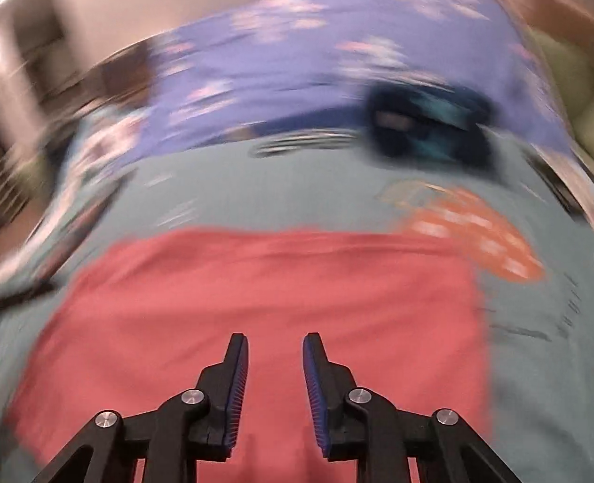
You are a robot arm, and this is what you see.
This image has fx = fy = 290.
[request] How much extra depth does the point at 250,19 have over the point at 418,108, in cm?
[reply] 59.6cm
[request] Taking depth into account, what's the distance between the point at 59,384 and the point at 250,19, in cm?
[reply] 125.6cm
[request] I need the actual distance from the point at 257,64 to the point at 229,119, not the on-screen one. I need it in cm.
[reply] 30.6cm
[request] Checking: how far is the point at 417,157 from my camera right now, in cm?
[reply] 33.7cm
[request] Estimate how far from the lens the point at 370,184 is. I need it in cm.
[reply] 31.7cm
[request] Am I right that the point at 59,384 is closer to the camera than the point at 257,64, or not? True or false?
[reply] true
[request] Straight-line distance, the point at 417,157 to the point at 418,108, in cm?
[reply] 6.4cm
[request] Depth of the point at 229,119 from the viewer, in cm?
[reply] 73.6cm
